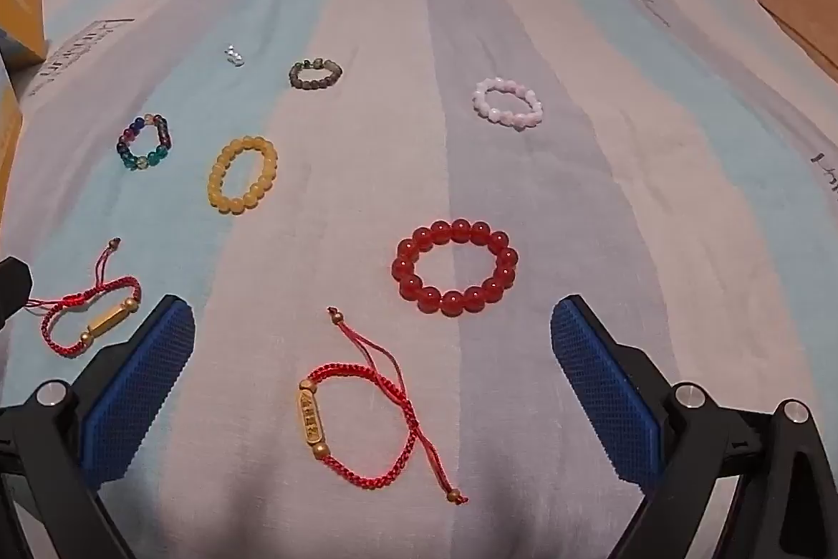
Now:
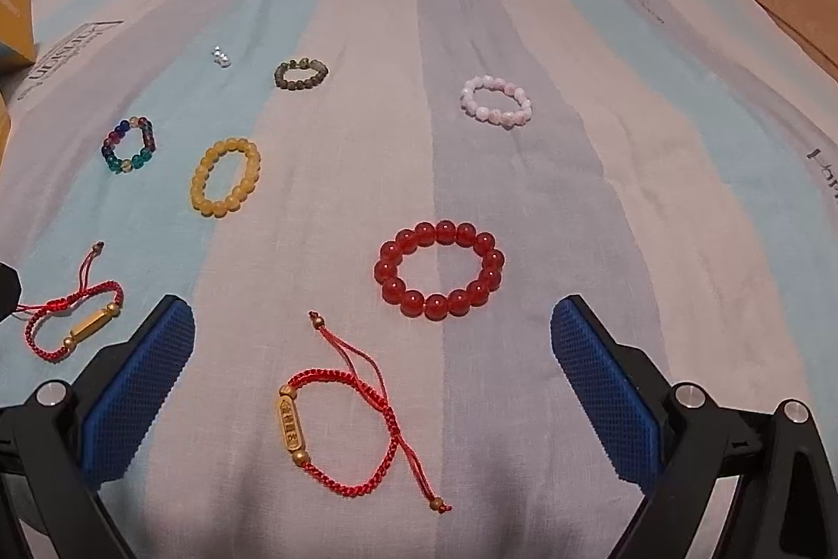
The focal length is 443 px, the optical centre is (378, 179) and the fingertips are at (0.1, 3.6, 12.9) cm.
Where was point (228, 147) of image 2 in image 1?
[244, 146]
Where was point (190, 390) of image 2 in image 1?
[206, 383]
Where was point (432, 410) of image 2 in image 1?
[449, 403]
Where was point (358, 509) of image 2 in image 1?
[376, 500]
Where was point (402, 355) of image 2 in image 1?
[420, 349]
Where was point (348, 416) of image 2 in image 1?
[367, 409]
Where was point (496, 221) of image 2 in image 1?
[507, 216]
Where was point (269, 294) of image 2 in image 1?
[287, 290]
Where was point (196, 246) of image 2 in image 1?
[214, 242]
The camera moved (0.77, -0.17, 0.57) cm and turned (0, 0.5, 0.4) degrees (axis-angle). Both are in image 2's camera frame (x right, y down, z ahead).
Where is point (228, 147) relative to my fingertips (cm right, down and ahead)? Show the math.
Same point in image 1: (244, 146)
Lens distortion: too large to triangulate
Depth by eye ≈ 33.5 cm
Right of the camera ≈ -11.8 cm
Down from the camera ≈ -2.5 cm
From the fingertips = (right, down, depth) − fingertips = (-11.8, -2.5, 33.5) − (0.1, 3.6, 12.9) = (-11.9, -6.1, 20.6) cm
Is that point where the fingertips would close? no
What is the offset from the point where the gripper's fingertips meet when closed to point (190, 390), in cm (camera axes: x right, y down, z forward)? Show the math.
Same point in image 1: (206, 383)
Lens distortion: too large to triangulate
Depth by eye ≈ 19.8 cm
Right of the camera ≈ -9.9 cm
Down from the camera ≈ 11.1 cm
From the fingertips = (right, down, depth) − fingertips = (-9.9, 11.1, 19.8) − (0.1, 3.6, 12.9) = (-10.0, 7.5, 6.9) cm
Is that point where the fingertips would close? no
